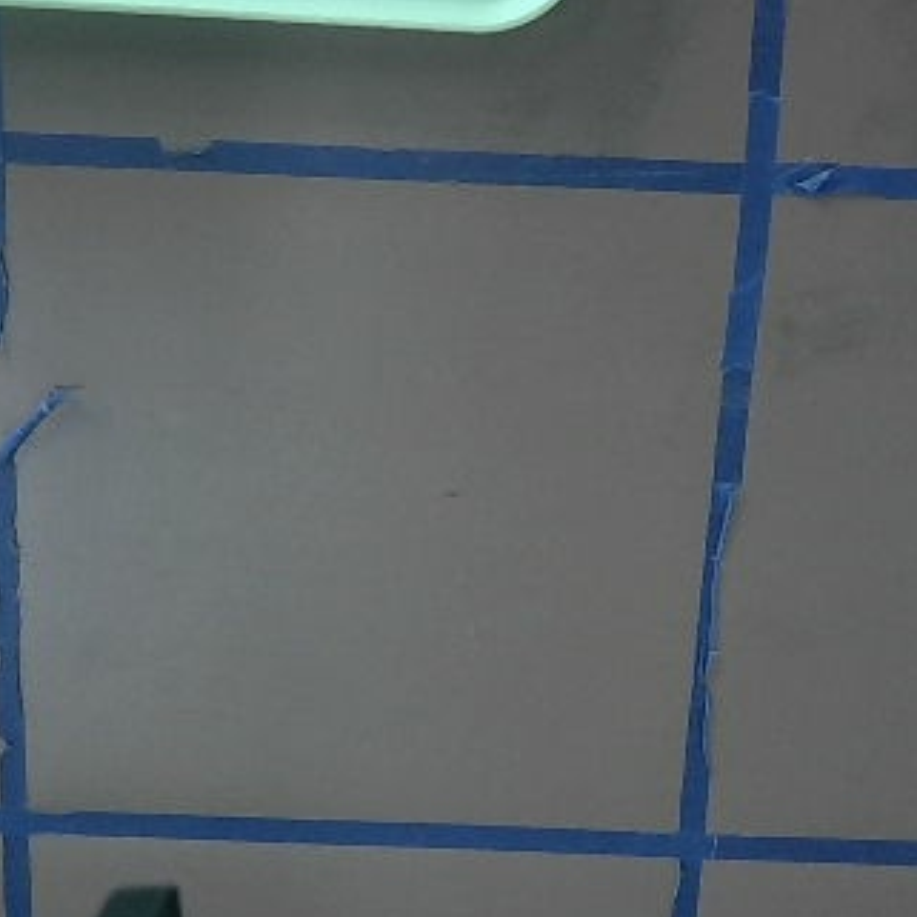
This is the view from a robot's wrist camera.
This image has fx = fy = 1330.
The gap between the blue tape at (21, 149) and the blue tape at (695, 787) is 0.098 metres.
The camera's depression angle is 74 degrees.
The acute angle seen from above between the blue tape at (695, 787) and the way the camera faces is 2 degrees.
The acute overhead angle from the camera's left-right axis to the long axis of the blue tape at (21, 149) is 2 degrees.
